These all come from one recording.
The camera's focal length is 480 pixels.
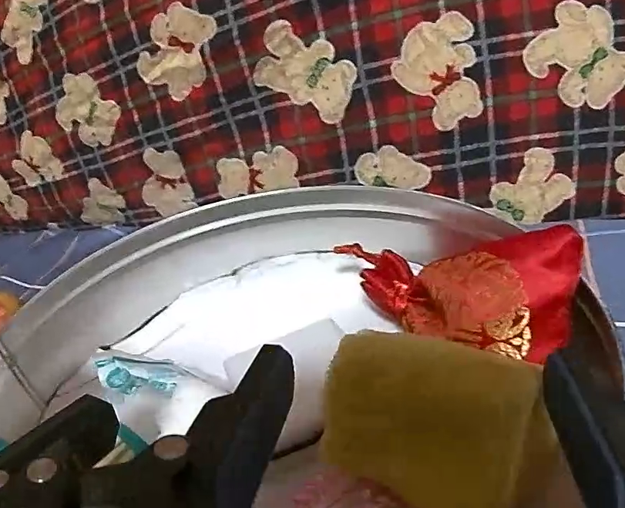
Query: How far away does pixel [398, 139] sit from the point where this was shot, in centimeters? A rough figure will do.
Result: 32cm
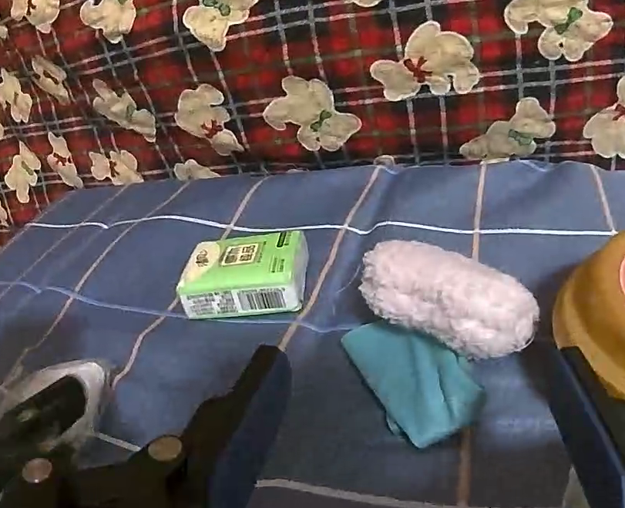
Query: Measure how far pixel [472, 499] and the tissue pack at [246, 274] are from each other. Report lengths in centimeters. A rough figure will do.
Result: 16cm
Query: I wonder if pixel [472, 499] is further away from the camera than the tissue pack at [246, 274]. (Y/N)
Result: N
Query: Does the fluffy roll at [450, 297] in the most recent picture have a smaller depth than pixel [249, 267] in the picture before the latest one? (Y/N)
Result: Y
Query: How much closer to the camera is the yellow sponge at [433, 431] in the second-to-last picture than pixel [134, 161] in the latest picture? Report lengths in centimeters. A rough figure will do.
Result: 36cm
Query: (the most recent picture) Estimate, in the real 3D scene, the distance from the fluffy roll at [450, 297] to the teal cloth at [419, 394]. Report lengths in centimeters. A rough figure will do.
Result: 4cm
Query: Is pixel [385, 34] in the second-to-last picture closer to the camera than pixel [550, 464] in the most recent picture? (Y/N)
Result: N
